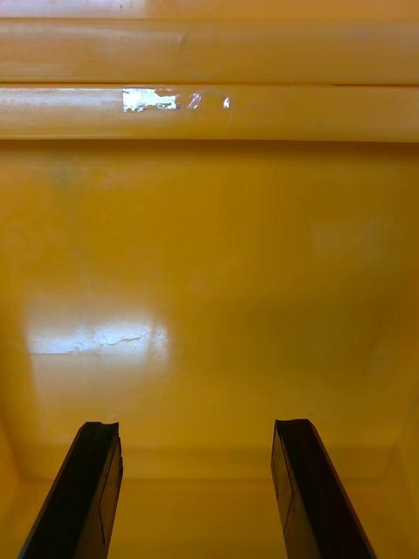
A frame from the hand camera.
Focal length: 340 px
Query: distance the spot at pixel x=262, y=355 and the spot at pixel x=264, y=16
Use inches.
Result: approximately 7.1 inches
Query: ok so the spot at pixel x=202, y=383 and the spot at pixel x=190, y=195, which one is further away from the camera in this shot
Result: the spot at pixel x=202, y=383
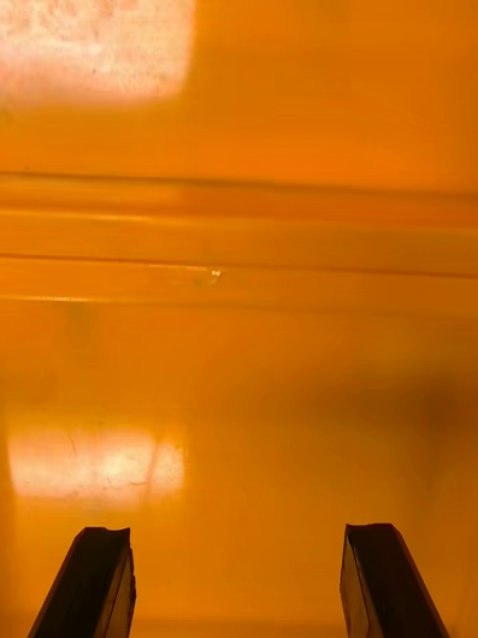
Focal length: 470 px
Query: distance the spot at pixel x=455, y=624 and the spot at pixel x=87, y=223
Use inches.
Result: approximately 12.6 inches
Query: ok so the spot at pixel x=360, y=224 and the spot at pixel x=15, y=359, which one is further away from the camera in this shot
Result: the spot at pixel x=15, y=359
